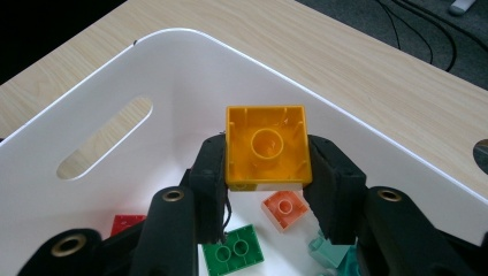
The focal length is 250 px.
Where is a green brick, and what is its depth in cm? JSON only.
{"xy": [233, 252], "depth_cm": 21.4}
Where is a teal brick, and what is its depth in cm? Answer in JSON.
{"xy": [328, 253], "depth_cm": 20.1}
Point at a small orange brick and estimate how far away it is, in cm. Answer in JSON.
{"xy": [283, 208], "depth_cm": 23.3}
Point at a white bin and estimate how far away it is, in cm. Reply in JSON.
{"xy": [86, 123], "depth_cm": 16.5}
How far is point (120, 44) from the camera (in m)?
0.371
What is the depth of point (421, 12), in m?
1.275
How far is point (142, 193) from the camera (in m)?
0.255
